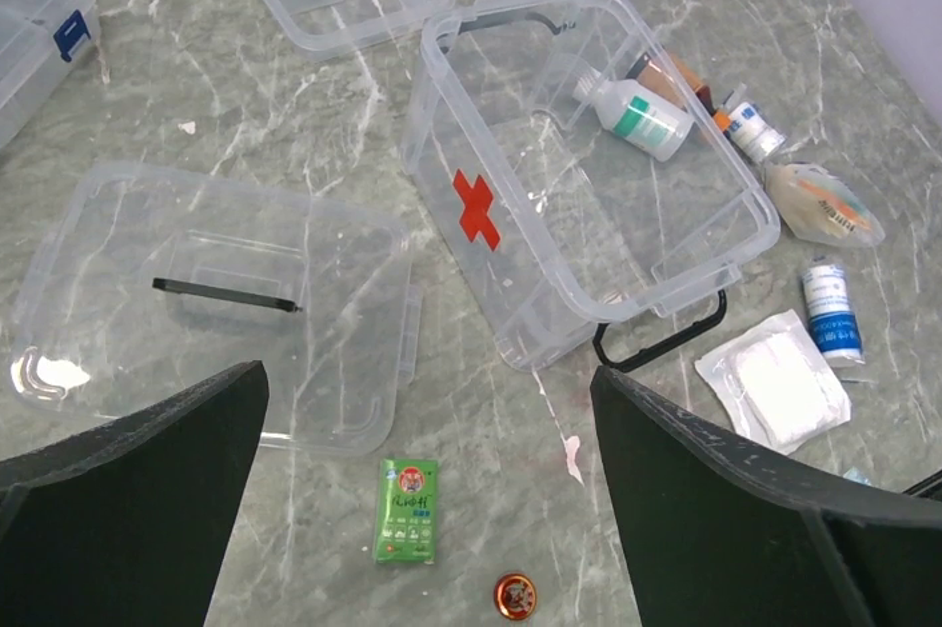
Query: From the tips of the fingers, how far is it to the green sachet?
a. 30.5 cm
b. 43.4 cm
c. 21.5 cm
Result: c
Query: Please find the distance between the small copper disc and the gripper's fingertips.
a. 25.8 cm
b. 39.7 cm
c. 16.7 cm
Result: a
